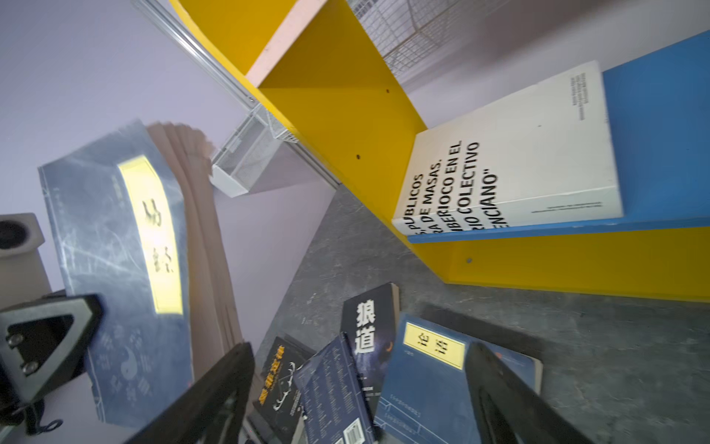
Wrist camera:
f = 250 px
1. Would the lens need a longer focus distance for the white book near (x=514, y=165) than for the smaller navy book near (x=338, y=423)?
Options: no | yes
no
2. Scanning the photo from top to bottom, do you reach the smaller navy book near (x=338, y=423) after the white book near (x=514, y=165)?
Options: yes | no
yes
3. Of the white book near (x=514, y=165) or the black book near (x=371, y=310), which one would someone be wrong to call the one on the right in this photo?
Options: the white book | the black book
the black book
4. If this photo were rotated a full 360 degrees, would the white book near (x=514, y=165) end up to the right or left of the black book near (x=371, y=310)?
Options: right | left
right
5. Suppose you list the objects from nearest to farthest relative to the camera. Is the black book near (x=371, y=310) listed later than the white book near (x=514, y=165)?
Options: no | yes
yes
